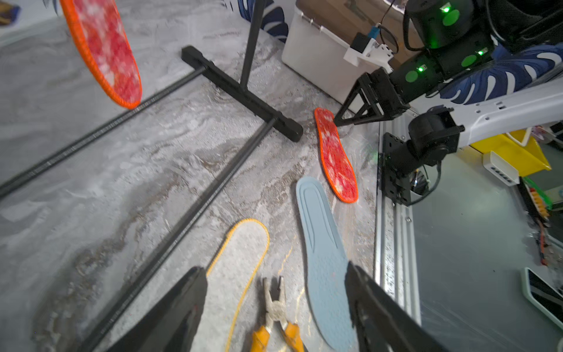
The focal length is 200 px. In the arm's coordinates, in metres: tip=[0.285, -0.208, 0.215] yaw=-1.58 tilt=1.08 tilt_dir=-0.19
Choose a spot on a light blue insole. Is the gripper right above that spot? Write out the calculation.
Light blue insole: at (322, 253)
Spot straight below the gripper: (228, 294)
Gap right in the image ≈ 0.146 m
Gap up in the image ≈ 0.056 m
Image right, in the arm's axes = (cos(yaw), sin(yaw)) = (cos(-1.58), sin(-1.58)) = (-0.009, -1.000)
Image up, in the arm's axes = (-sin(yaw), cos(yaw)) = (1.000, -0.009)
Move = gap right · image right + gap up · image up = 0.146 · (-0.009, -1.000) + 0.056 · (1.000, -0.009) = (0.055, -0.147) m
Goal = tip + move = (0.285, -0.208) + (0.055, -0.147) = (0.340, -0.355) m
Distance to move = √(0.055² + (-0.147)²) = 0.157 m
Lined up (within 0.02 m)? 0.157 ≥ 0.02, so no
